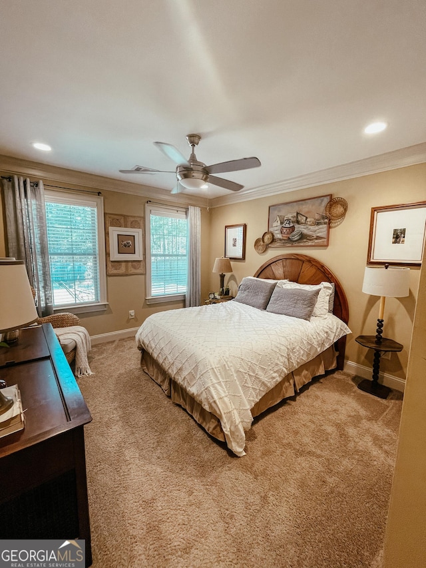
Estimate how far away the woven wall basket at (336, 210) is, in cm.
303.7
